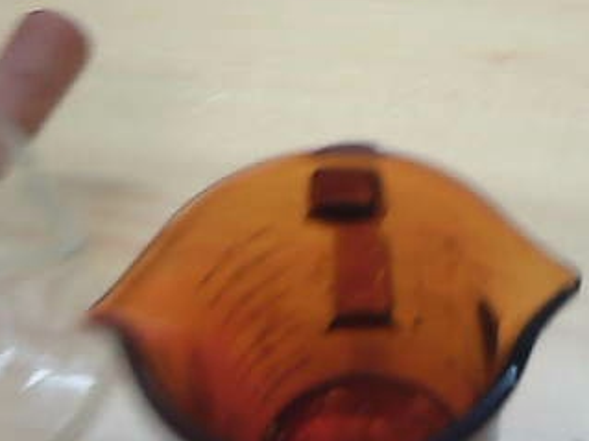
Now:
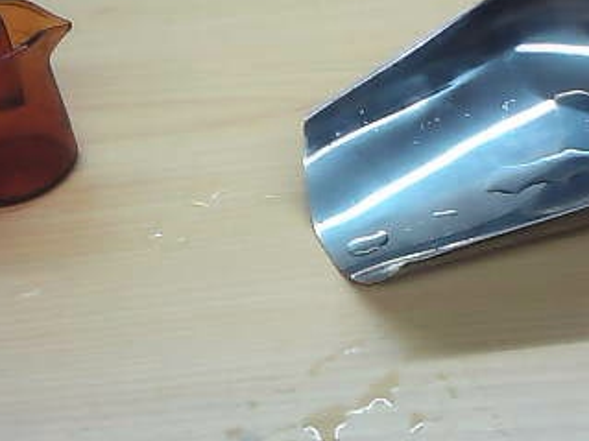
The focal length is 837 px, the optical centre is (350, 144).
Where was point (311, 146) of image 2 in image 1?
out of view
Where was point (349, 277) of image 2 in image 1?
out of view
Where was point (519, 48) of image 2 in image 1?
out of view
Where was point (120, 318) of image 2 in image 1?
out of view
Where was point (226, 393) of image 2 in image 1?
out of view
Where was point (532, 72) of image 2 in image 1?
out of view
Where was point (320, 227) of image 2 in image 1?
out of view
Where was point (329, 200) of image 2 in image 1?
out of view
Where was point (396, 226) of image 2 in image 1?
out of view
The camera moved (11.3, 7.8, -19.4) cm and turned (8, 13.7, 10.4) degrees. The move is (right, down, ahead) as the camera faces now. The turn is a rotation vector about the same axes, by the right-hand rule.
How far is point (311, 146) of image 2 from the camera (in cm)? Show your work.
Same point in image 1: out of view, so can't triangulate
Depth by eye ≈ 30.3 cm
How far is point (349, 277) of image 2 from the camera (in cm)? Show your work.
Same point in image 1: out of view, so can't triangulate
Depth by eye ≈ 27.6 cm
